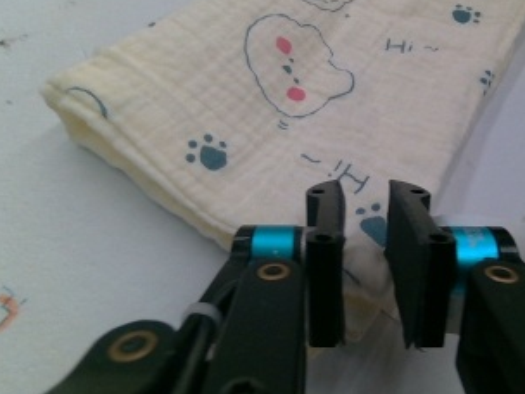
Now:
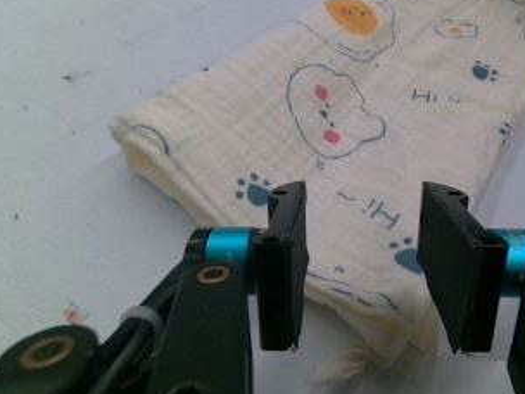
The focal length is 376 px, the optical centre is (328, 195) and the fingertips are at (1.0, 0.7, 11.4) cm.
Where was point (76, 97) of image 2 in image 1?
[12, 64]
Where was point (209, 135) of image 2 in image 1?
[154, 95]
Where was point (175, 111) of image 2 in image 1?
[115, 70]
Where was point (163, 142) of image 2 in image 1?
[99, 105]
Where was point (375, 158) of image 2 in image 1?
[343, 115]
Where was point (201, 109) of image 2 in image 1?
[145, 67]
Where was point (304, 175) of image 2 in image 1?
[266, 136]
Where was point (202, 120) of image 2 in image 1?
[146, 78]
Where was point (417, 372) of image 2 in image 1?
[386, 337]
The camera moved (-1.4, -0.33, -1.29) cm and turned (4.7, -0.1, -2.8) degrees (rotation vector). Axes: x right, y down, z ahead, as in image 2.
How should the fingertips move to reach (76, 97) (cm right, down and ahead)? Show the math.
Match in image 1: (12, 64)
Lens distortion: small
With the camera's turn undone = (12, 64) rotated by (-4.7, 0.1, 2.8) degrees = (27, 83)
Parallax in x = 27 - 76 = -49 px
Pixels from centre = 27 - 328 = -301 px
Depth = (focal length * move right - pixels from centre * move ahead) / parallax = (376 * (-1.4) - (-301) * (-1.29)) / (-49) = (-526.4 - 388.29) / (-49) = -914.69 / (-49) = 18.7 cm
Right of the camera: about -12.7 cm
Down from the camera: about -4.9 cm
From the fingertips = (right, down, depth) - fingertips = (-12.7, -4.9, 18.7) - (1.0, 0.7, 11.4) = (-13.7, -5.6, 7.3) cm
Between the fingers? no
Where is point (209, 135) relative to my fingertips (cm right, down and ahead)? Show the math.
Match in image 1: (154, 95)
Lens distortion: small
With the camera's turn undone = (154, 95) rotated by (-4.7, 0.1, 2.8) degrees = (162, 119)
Parallax in x = 162 - 209 = -47 px
Pixels from centre = 162 - 328 = -166 px
Depth = (focal length * move right - pixels from centre * move ahead) / parallax = (376 * (-1.4) - (-166) * (-1.29)) / (-47) = (-526.4 - 214.14) / (-47) = -740.54 / (-47) = 15.8 cm
Right of the camera = (x - centre x) * depth / focal length = (209 - 328) * 15.8 / 376 = -5.0 cm
Down from the camera = (y - centre y) * depth / focal length = (135 - 195) * 15.8 / 376 = -2.5 cm
From the fingertips = (right, down, depth) - fingertips = (-5.0, -2.5, 15.8) - (1.0, 0.7, 11.4) = (-6.0, -3.2, 4.4) cm
Between the fingers? no
